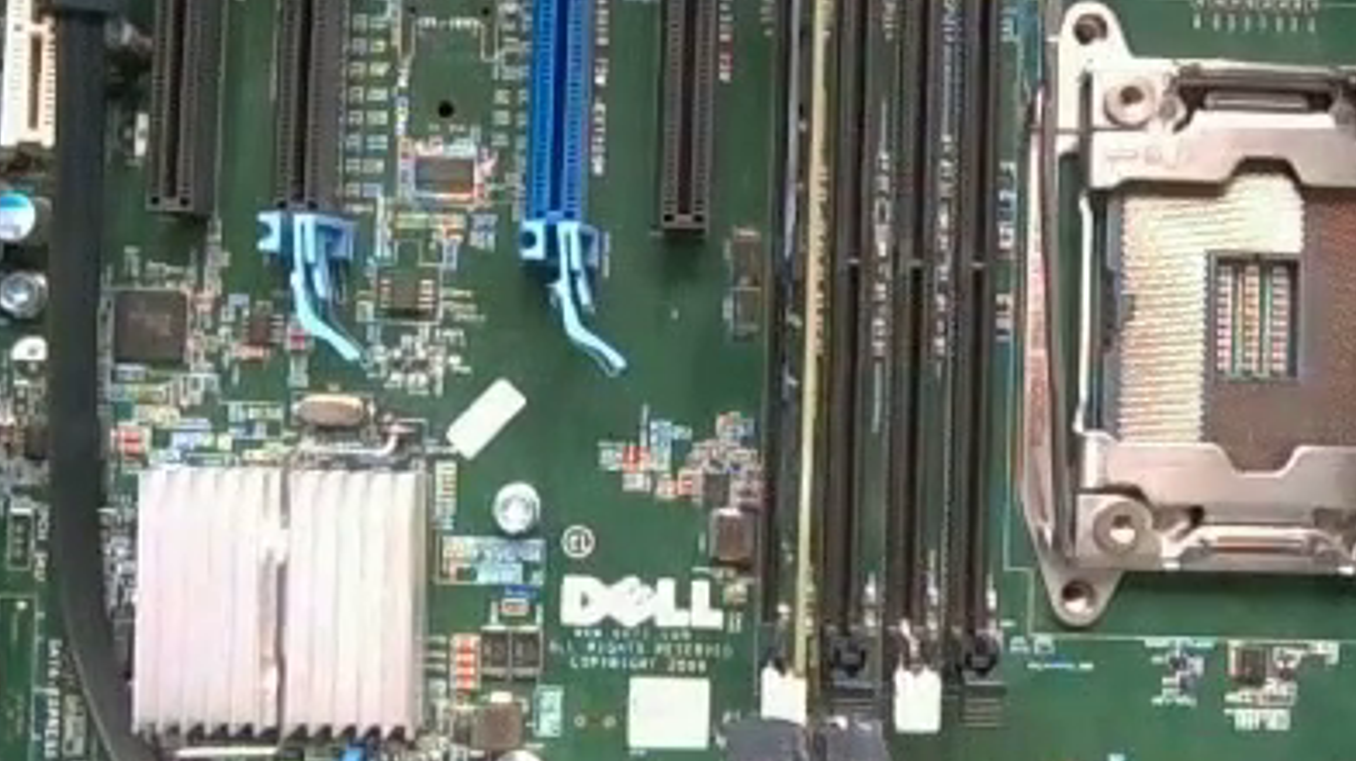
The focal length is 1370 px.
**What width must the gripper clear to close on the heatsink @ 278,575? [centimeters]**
approximately 4.5 cm

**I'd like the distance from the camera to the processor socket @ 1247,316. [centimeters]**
approximately 22.6 cm

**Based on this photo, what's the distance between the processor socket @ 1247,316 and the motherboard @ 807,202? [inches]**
approximately 3.0 in

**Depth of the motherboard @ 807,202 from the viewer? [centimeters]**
approximately 22.4 cm

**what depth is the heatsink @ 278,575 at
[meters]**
approximately 0.215 m

